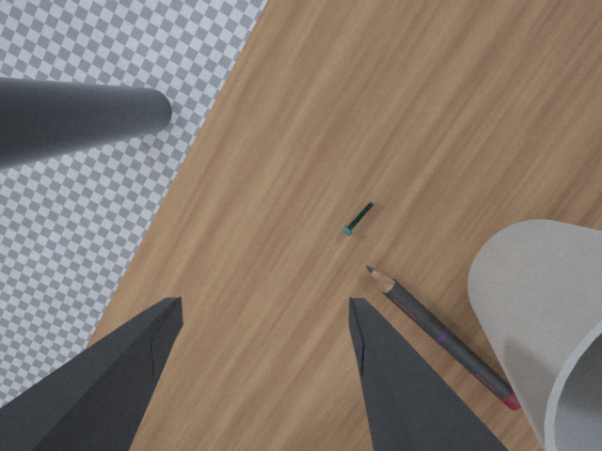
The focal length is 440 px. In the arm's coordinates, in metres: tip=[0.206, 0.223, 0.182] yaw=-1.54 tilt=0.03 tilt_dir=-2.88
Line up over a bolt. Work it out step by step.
Bolt: pixel (356, 220)
Going straight down, the gripper lands at: (276, 233)
Error right in the picture ≈ 0.039 m
Error up in the picture ≈ 0.008 m
Picture right, in the arm's axes = (cos(yaw), sin(yaw)) = (cos(-1.54), sin(-1.54)) = (0.031, -1.000)
Picture up, in the arm's axes = (-sin(yaw), cos(yaw)) = (1.000, 0.031)
Move = error right × picture right + error up × picture up = 0.039 × (0.031, -1.000) + 0.008 × (1.000, 0.031) = (0.009, -0.039) m
Target = tip + move = (0.206, 0.223) + (0.009, -0.039) = (0.215, 0.184) m
Distance to move = √(0.009² + (-0.039)²) = 0.040 m
Already lined up (within 0.02 m)? 0.040 ≥ 0.02, so no
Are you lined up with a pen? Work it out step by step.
Pen: pixel (446, 338)
Going straight down, the gripper lands at: (276, 233)
Error right in the picture ≈ 0.086 m
Error up in the picture ≈ -0.053 m
Picture right, in the arm's axes = (cos(yaw), sin(yaw)) = (cos(-1.54), sin(-1.54)) = (0.031, -1.000)
Picture up, in the arm's axes = (-sin(yaw), cos(yaw)) = (1.000, 0.031)
Move = error right × picture right + error up × picture up = 0.086 × (0.031, -1.000) + (-0.053) × (1.000, 0.031) = (-0.050, -0.088) m
Target = tip + move = (0.206, 0.223) + (-0.050, -0.088) = (0.156, 0.135) m
Distance to move = √((-0.050)² + (-0.088)²) = 0.101 m
Lined up (within 0.02 m)? 0.101 ≥ 0.02, so no
